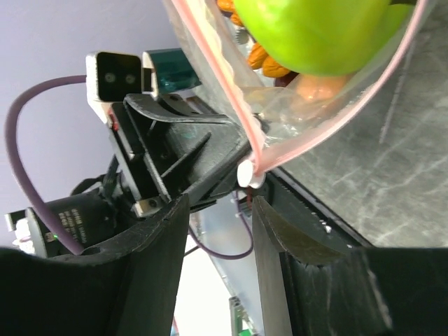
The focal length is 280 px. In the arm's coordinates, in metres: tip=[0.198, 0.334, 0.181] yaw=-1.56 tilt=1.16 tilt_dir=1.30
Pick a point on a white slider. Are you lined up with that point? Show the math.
White slider: at (246, 175)
Where the gripper would land if lowered straight down: (426, 137)
Gap right in the picture ≈ -0.005 m
Gap up in the picture ≈ 0.006 m (as if seen from straight overhead; perspective puts the point's pixel below the landing spot)
Picture right, in the arm's axes = (cos(yaw), sin(yaw)) = (cos(-1.56), sin(-1.56)) = (0.011, -1.000)
Picture up, in the arm's axes = (-sin(yaw), cos(yaw)) = (1.000, 0.011)
Move = gap right × picture right + gap up × picture up = -0.005 × (0.011, -1.000) + 0.006 × (1.000, 0.011) = (0.006, 0.005) m
Goal = tip + move = (0.198, 0.334) + (0.006, 0.005) = (0.204, 0.339) m
Length of the move = √(0.006² + 0.005²) = 0.008 m
Lined up (within 0.02 m)? 0.008 < 0.02, so yes
